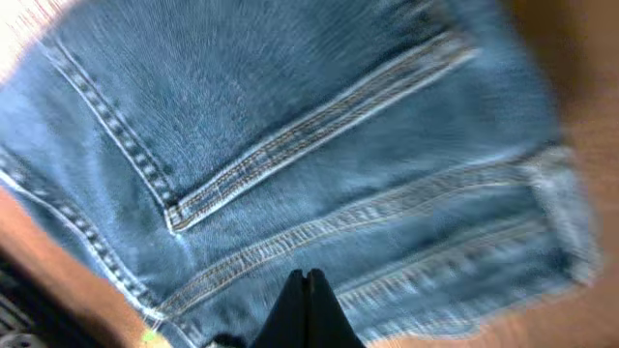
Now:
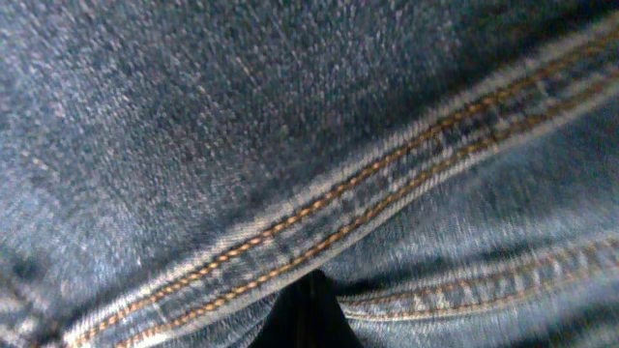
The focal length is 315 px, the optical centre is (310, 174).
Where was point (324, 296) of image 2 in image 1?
on the gripper
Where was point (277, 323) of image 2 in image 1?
on the gripper
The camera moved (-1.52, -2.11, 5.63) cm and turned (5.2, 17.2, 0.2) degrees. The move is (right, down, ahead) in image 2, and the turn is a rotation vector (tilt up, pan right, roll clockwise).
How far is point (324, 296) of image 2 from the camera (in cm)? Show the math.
Same point in image 1: it moves with the camera, so can't triangulate
Depth: about 7.4 cm
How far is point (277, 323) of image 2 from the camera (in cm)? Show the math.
Same point in image 1: it moves with the camera, so can't triangulate
Depth: about 6.3 cm
